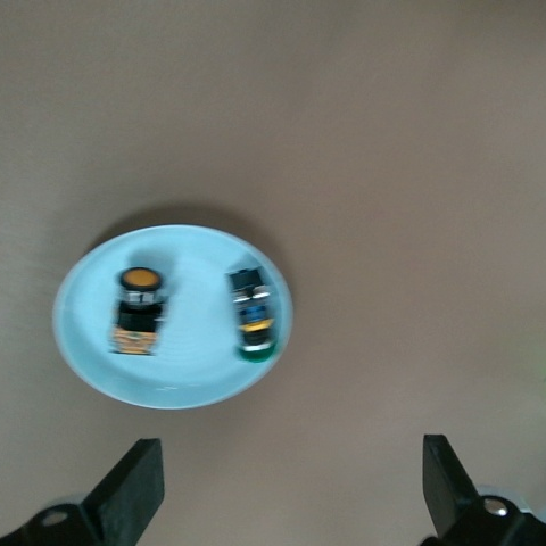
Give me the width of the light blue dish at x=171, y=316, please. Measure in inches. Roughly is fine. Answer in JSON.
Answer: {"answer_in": 7}
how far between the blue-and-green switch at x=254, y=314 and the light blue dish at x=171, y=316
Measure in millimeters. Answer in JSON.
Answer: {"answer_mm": 79}
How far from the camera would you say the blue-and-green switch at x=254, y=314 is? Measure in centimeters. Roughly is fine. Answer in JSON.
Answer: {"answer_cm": 36}
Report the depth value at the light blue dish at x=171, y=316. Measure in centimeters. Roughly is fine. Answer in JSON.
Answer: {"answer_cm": 38}
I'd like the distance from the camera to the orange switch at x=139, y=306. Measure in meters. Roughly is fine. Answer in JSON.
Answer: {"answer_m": 0.34}
